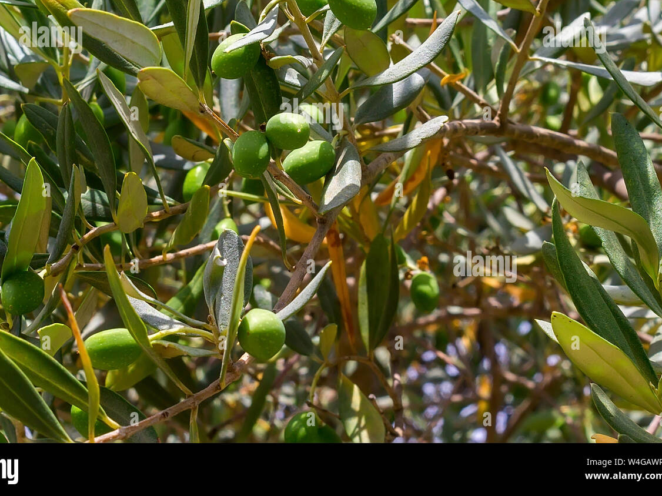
(1) Quick check: the yellowing leaf located at (x=602, y=362) wider than 30 millimetres? Return a boolean.
Solution: false
(2) Report the longest visible dimension of the yellowing leaf located at (x=602, y=362). Answer in mm. Leave out the unit.
Solution: 43
(3) I'd like the distance from the camera to the yellowing leaf located at (x=602, y=362). Answer in mm. Leave out the unit.
Solution: 331
(4) In this picture, how far from the camera is the olive leaf located at (x=596, y=302) in mm? Leave out the unit.
Solution: 343
(5) Let me know the length of the olive leaf located at (x=596, y=302). Answer in mm. Leave out the unit.
Solution: 64
(6) How far apart, point to point, are the olive leaf located at (x=596, y=302) and the yellowing leaf located at (x=602, y=362) in mm? Leave out the unit.
Solution: 21
